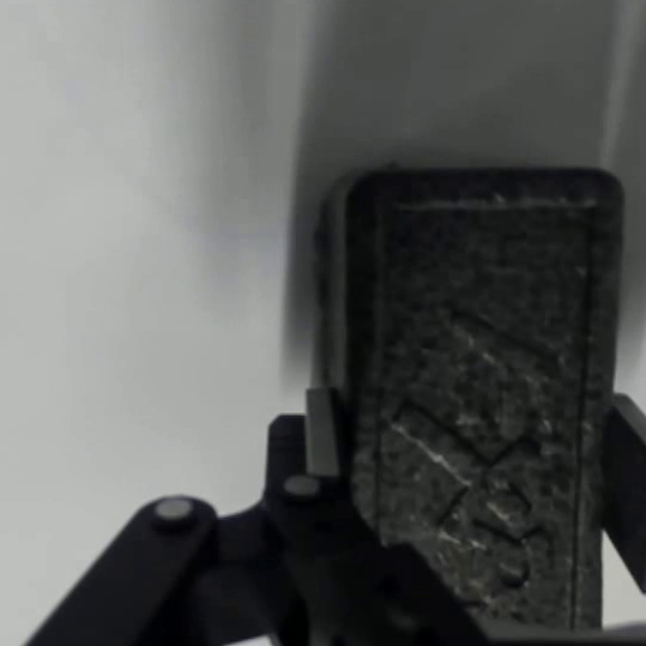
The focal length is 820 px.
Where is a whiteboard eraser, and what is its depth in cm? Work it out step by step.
Pixel: (488, 269)
Opposite edges: (341, 389), (606, 400)
Apparent size = √((606 - 341)² + (400 - 389)²) = 265 px
Actual size ≈ 4.9 cm
Distance from the camera = focal length × actual size / apparent size = 820 × 4.9 / 265 = 15.2 cm
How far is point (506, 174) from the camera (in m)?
0.148
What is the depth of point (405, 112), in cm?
16.3
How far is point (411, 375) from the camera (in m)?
0.150
